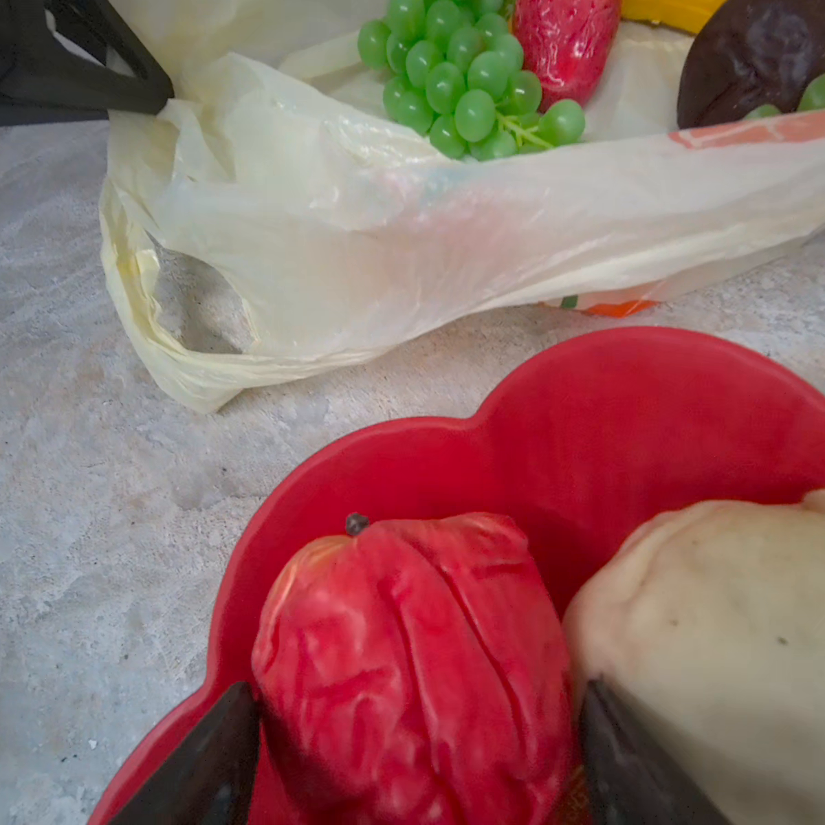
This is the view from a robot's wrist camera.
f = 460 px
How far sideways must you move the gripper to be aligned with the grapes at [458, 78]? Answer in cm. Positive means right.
+2.3

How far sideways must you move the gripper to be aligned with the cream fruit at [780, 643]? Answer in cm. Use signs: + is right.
+6.5

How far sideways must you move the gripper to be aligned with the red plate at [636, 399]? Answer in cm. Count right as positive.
+6.4

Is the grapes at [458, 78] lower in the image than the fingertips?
Nope.

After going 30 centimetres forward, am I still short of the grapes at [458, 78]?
Nope.

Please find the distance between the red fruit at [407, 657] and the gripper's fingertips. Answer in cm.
2.3

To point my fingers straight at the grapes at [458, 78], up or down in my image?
up

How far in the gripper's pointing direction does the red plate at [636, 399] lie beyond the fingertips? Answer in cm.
5.9

